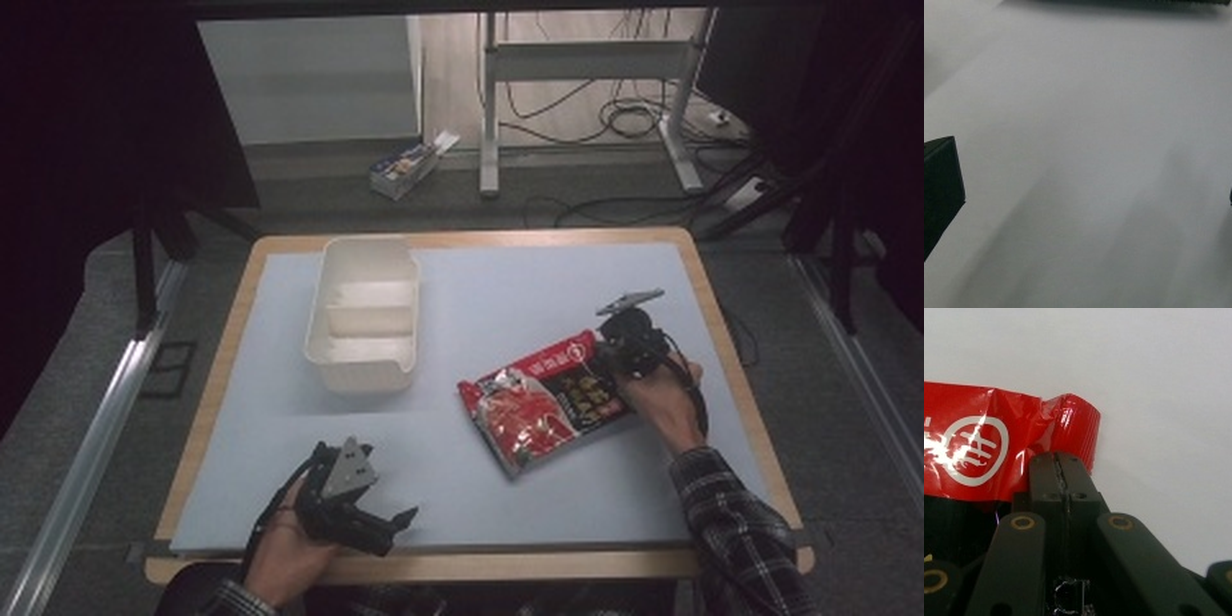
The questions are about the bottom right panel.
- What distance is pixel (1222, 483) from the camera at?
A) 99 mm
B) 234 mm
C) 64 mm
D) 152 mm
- D)
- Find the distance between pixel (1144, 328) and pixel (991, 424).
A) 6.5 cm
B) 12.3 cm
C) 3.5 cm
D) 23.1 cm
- B)
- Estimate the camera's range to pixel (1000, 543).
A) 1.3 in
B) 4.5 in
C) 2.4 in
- C)
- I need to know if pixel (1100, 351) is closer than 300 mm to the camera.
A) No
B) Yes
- B)
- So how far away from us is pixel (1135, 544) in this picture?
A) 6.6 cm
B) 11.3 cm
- A)
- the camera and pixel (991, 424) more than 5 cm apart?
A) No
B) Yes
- B)
